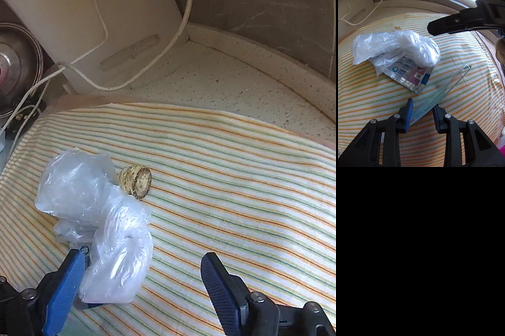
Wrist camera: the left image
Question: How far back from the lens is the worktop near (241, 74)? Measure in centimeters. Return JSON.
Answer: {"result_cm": 31.5}

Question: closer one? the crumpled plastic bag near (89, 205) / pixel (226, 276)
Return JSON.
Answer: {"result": "pixel (226, 276)"}

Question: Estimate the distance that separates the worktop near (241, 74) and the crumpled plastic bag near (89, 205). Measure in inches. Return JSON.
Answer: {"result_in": 12.0}

